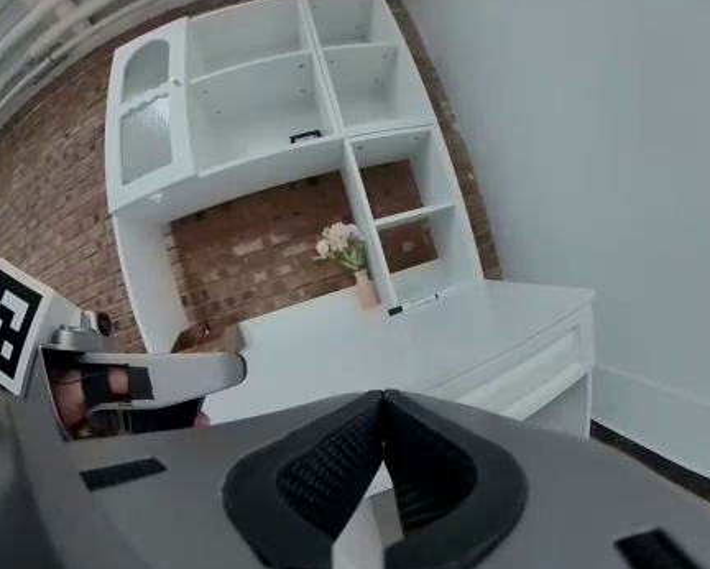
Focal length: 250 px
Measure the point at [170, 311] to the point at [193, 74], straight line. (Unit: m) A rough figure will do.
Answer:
0.79 m
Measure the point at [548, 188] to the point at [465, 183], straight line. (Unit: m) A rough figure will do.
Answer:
0.42 m
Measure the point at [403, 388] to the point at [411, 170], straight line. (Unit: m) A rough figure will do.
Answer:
0.88 m
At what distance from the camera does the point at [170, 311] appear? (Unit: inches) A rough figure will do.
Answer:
30 in
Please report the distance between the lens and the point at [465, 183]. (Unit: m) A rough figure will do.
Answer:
0.99 m
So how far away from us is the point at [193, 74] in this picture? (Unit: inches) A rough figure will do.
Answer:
23 in
